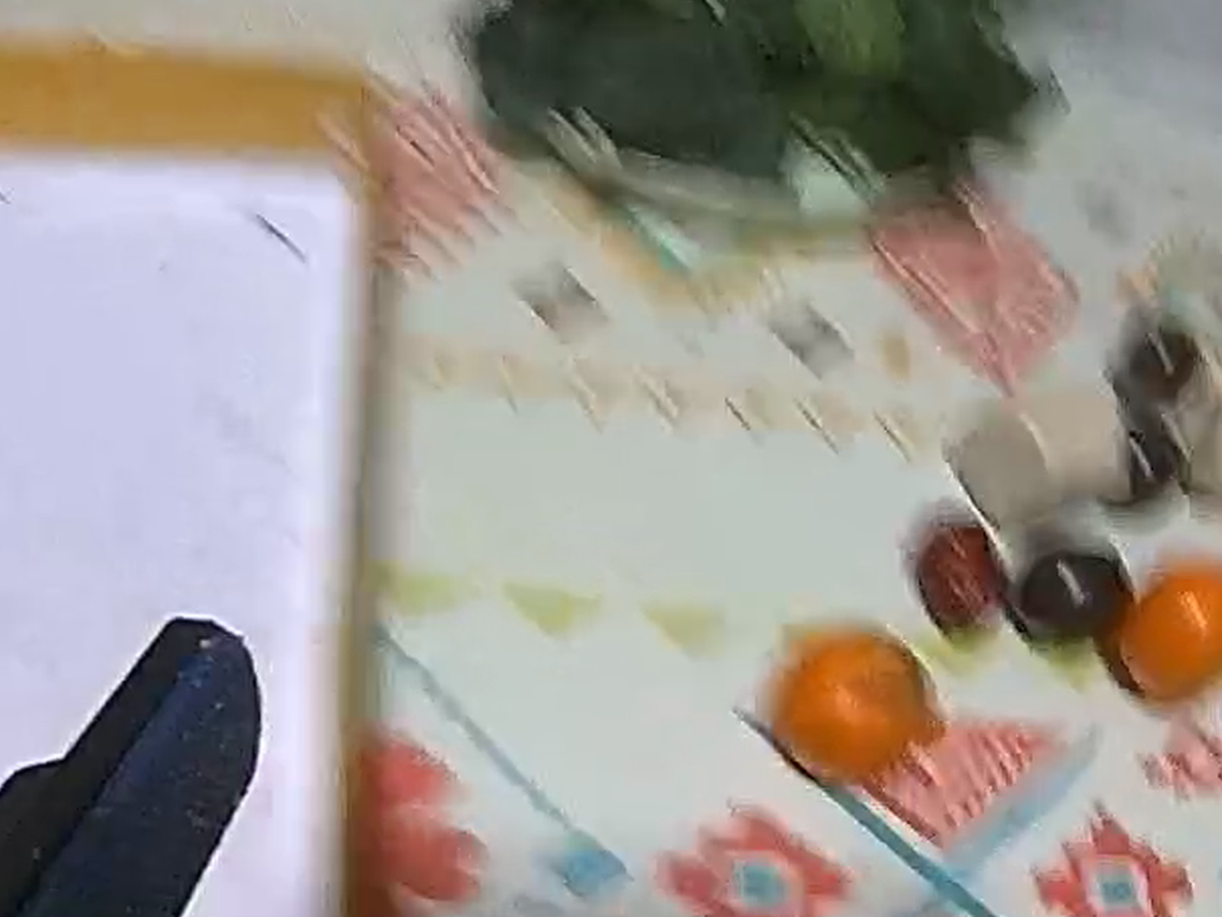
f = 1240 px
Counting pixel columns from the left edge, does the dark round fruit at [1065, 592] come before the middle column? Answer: no
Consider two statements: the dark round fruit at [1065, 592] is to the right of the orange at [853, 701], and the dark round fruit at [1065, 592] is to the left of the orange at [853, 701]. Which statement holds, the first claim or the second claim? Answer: the first claim
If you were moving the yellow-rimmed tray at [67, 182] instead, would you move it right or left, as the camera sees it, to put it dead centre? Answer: right
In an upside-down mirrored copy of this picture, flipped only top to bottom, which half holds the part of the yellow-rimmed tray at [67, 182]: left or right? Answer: left
